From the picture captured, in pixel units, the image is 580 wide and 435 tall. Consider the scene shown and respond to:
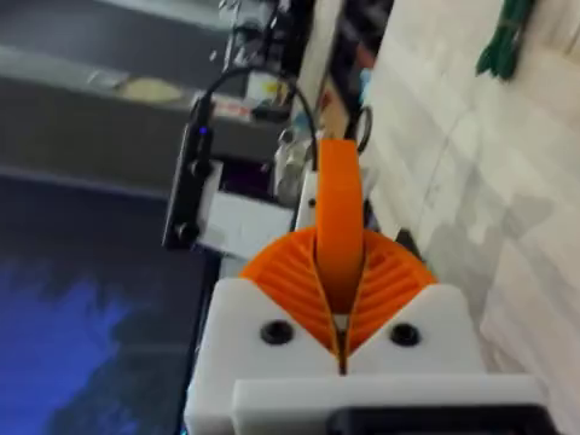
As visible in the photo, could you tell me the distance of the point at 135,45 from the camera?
346.5 centimetres

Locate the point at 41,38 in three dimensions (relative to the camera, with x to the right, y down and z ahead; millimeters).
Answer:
(-1738, -1267, 3262)

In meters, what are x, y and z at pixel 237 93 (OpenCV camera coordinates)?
(-0.430, -1.028, 3.702)

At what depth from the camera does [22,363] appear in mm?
2494

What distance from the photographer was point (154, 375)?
257.3 centimetres

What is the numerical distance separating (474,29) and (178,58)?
335.0 cm

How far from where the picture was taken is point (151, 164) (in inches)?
122.70

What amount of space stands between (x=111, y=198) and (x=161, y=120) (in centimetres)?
67.5

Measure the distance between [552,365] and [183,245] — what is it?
0.34 m

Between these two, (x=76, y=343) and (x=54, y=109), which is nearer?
(x=76, y=343)

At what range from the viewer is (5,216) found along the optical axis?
2.95m

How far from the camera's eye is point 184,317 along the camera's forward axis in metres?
2.78

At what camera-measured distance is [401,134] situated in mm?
703

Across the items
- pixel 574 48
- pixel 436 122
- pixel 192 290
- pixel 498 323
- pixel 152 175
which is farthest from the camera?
pixel 152 175

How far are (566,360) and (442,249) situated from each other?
0.22 m

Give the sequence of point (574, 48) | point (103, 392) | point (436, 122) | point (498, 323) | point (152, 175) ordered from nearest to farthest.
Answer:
point (574, 48) < point (498, 323) < point (436, 122) < point (103, 392) < point (152, 175)

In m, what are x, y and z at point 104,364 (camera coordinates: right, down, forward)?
(-1.022, 0.815, 2.569)

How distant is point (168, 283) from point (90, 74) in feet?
4.86

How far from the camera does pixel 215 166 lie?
0.44 meters

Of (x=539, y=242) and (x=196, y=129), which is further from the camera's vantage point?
(x=196, y=129)

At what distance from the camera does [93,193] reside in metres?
3.20

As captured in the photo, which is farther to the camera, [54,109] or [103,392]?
[54,109]

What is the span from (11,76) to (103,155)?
67.1cm
